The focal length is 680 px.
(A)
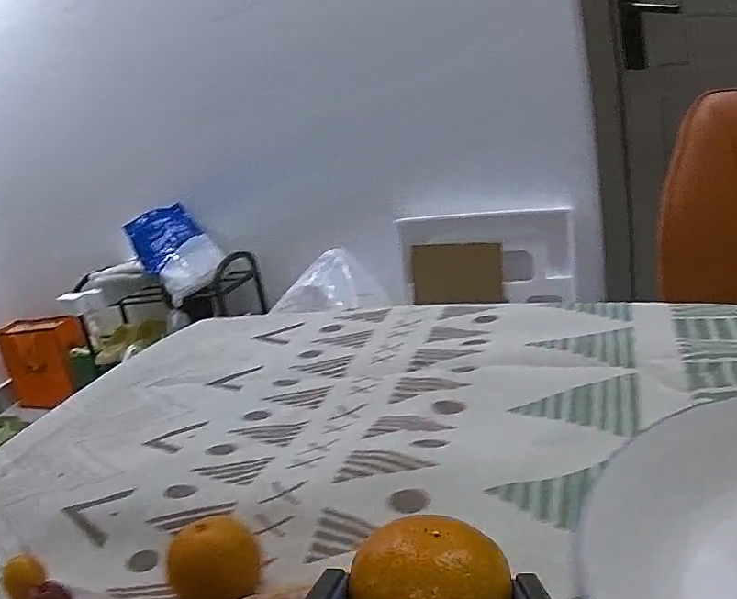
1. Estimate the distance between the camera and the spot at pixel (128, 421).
I'd say 47 centimeters.
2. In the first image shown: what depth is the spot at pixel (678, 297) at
Around 62 centimeters.
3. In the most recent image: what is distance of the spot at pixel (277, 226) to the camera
Maybe 199 centimeters.
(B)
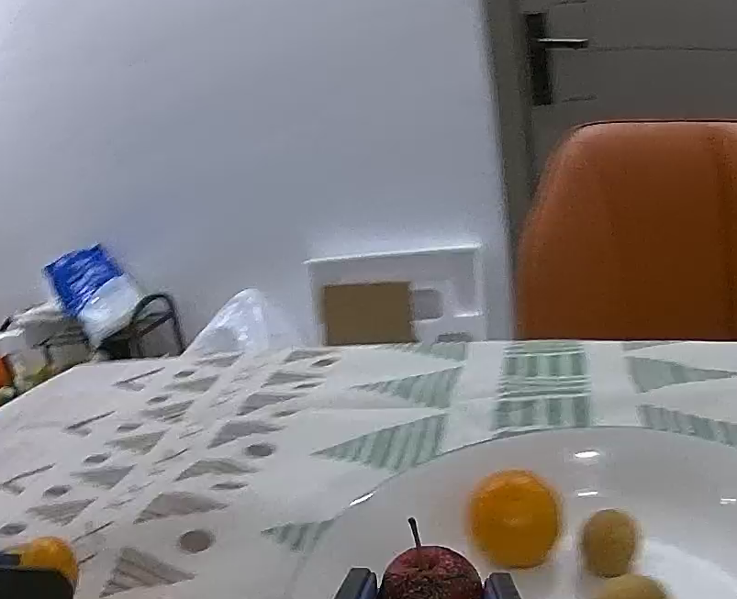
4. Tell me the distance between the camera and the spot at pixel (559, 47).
151 centimeters or so.
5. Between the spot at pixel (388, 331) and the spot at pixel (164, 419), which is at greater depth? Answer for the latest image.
The spot at pixel (388, 331), I'd say.
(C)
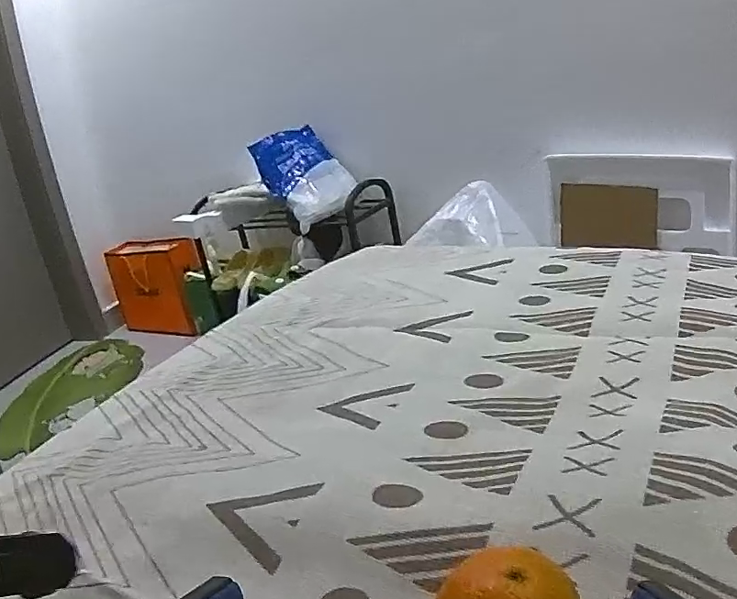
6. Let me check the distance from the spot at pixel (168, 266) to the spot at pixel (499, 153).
The distance is about 124 centimeters.
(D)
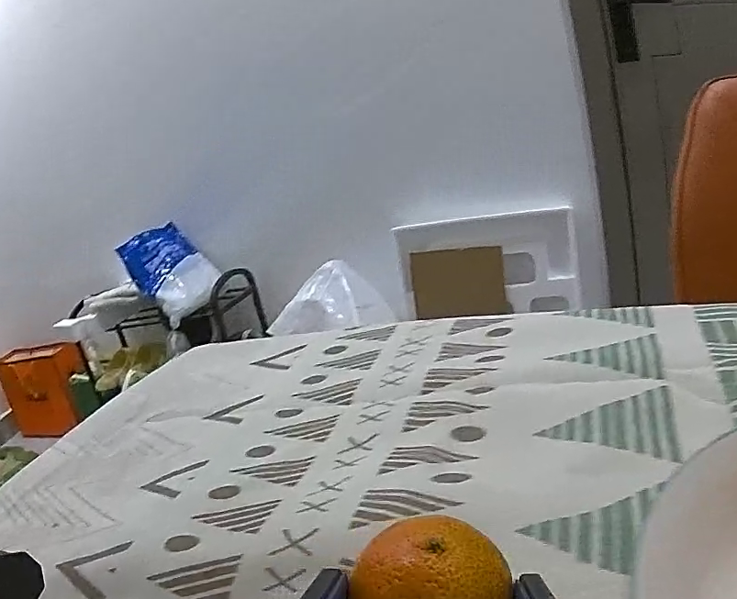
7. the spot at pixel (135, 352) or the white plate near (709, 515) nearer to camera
The white plate near (709, 515) is in front.
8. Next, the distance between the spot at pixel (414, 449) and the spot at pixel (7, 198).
They're about 242 centimeters apart.
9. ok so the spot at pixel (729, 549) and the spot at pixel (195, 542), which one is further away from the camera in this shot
The spot at pixel (195, 542) is further away.
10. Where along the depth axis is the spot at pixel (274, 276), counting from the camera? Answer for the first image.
Close to 205 centimeters.
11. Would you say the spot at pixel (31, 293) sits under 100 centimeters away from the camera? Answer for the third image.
No.
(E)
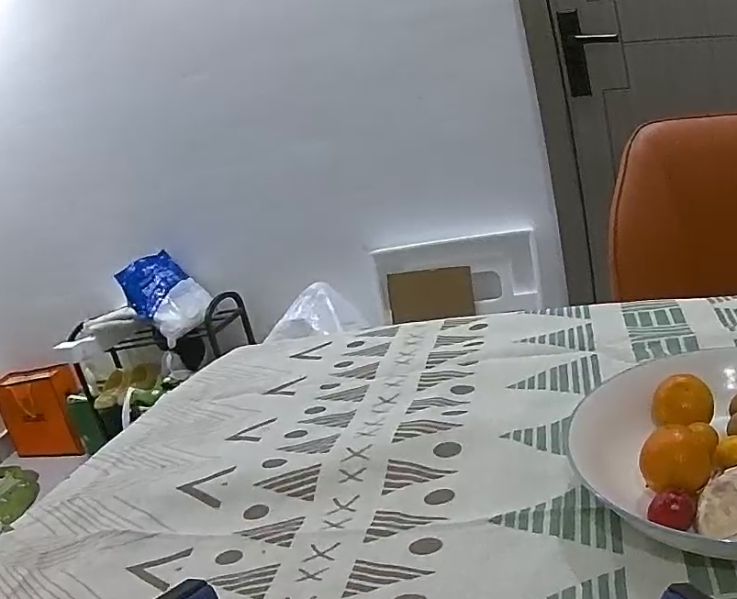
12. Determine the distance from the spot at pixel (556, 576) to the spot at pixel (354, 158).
About 171 centimeters apart.
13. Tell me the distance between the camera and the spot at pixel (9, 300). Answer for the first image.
It's about 257 centimeters away.
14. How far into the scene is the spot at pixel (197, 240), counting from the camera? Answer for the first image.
About 202 centimeters from the camera.
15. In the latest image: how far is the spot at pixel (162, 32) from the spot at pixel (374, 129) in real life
Just about 76 centimeters.
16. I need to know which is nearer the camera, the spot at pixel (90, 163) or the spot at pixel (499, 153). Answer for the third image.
The spot at pixel (499, 153) is closer to the camera.
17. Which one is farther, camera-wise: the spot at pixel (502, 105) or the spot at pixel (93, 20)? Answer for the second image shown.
The spot at pixel (93, 20) is farther.
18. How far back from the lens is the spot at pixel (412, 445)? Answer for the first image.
Close to 35 centimeters.
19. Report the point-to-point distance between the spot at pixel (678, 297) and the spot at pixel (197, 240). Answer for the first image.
They're about 163 centimeters apart.
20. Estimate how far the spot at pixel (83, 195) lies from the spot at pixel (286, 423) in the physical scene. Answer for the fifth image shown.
My estimate is 200 centimeters.
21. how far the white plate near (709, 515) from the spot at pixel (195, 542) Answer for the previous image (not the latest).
Looks like 23 centimeters.
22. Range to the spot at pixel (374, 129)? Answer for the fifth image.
About 188 centimeters from the camera.
